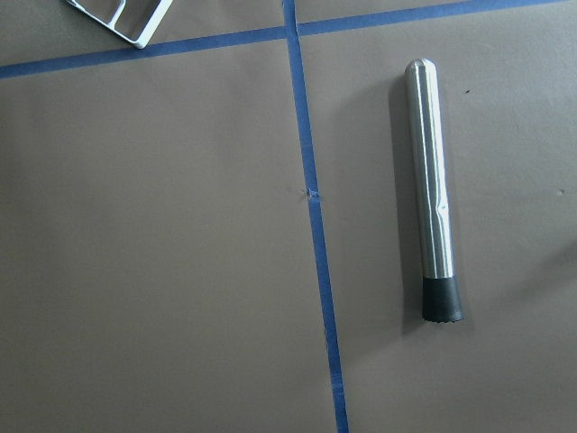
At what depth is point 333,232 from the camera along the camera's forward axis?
1.156ft

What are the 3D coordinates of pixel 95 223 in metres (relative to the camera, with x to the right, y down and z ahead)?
(-0.163, 0.004, 0.352)

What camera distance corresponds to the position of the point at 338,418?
0.36 m

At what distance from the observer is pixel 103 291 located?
1.168ft

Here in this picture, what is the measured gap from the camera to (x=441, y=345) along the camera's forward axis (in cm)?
35.9

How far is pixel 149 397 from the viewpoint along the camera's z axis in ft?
1.19

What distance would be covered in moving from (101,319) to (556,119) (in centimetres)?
41.7

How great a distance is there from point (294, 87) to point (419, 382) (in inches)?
10.68

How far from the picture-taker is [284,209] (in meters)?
0.35

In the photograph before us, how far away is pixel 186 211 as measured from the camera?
0.35 metres

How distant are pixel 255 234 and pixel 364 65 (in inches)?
6.49

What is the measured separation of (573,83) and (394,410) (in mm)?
313

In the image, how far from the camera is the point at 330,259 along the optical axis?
1.161 feet

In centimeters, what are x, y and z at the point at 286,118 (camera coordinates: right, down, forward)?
(-0.2, -8.3, 34.5)

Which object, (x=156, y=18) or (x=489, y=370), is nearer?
(x=156, y=18)

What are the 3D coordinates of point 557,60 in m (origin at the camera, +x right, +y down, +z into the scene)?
(0.220, -0.129, 0.341)

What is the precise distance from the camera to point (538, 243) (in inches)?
13.88

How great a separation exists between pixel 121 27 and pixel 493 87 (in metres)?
0.31

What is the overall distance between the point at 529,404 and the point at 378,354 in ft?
0.46

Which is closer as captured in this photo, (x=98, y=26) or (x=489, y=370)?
(x=98, y=26)
